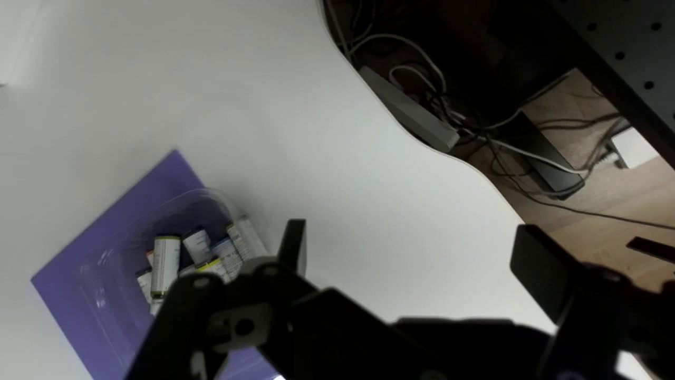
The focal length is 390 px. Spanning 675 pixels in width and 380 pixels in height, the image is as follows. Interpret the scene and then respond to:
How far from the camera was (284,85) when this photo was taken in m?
0.384

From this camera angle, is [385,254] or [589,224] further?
[589,224]

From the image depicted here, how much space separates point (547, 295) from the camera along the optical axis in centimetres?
13.5

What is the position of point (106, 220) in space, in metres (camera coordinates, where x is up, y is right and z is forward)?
(-0.033, -0.267, 0.444)

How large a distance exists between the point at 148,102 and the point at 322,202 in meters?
0.222

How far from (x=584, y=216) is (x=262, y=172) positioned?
3.155 ft

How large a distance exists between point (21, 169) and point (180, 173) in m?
0.218

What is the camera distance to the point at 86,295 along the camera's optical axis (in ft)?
1.506

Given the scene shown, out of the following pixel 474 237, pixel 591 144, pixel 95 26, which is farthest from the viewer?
pixel 591 144

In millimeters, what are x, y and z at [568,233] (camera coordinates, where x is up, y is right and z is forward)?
(-110, 611, 1036)

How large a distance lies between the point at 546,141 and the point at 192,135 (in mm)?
882

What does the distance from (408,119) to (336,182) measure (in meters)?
0.686

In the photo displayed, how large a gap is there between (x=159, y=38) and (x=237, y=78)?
0.099 m

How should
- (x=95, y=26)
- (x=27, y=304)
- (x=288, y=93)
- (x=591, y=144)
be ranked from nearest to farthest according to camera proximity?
(x=288, y=93)
(x=95, y=26)
(x=27, y=304)
(x=591, y=144)

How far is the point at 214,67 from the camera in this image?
399mm

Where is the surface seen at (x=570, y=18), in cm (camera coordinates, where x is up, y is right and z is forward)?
(13.3, 17.7, 29.6)

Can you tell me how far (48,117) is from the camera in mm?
451

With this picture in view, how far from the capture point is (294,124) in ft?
1.261

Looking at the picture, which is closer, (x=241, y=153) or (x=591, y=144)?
(x=241, y=153)

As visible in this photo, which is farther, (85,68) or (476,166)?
(476,166)

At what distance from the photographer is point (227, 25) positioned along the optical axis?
1.287 ft

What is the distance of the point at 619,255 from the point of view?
101.4 centimetres

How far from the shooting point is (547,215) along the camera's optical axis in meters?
1.043
